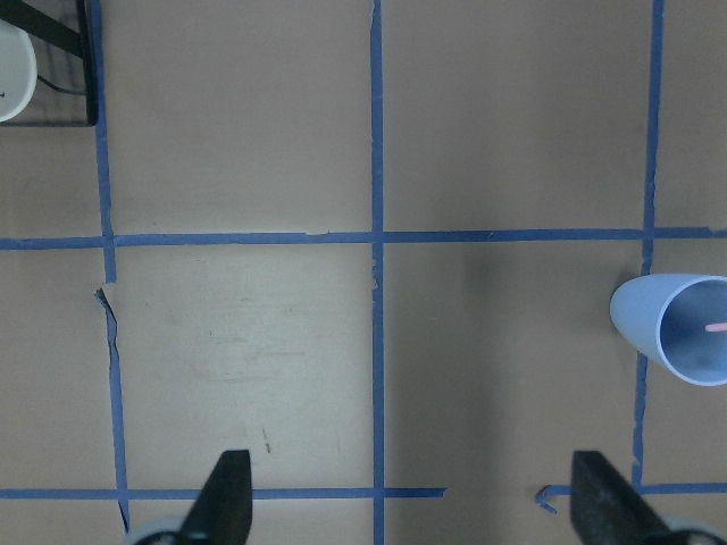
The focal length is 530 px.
From the wrist camera view, how far is the cup near (x=673, y=337) from the fingertips in centimeters? Tell me briefly.
39.9 cm in a straight line.
